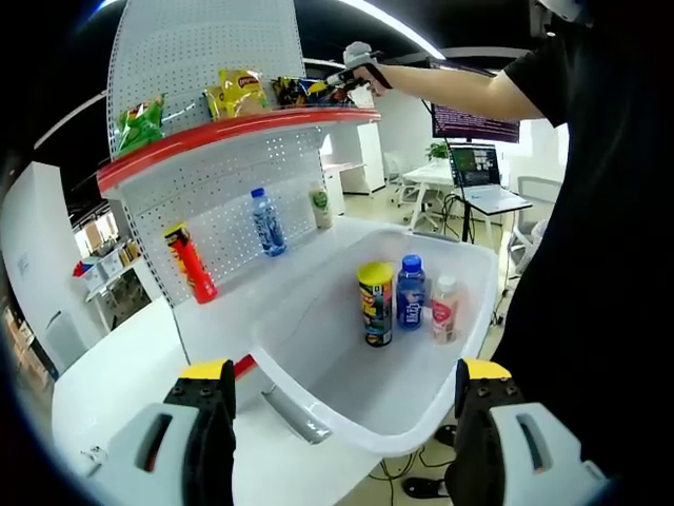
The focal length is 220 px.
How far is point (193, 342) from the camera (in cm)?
36.9
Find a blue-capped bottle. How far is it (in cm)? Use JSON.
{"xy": [411, 293], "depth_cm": 45.4}
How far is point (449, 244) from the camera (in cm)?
43.4
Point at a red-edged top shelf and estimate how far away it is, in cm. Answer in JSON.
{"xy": [211, 137], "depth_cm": 27.1}
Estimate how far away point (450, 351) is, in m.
0.447
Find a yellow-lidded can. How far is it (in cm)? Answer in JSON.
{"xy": [376, 304], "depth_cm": 42.8}
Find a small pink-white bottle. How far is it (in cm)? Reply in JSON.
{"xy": [444, 309], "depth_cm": 41.9}
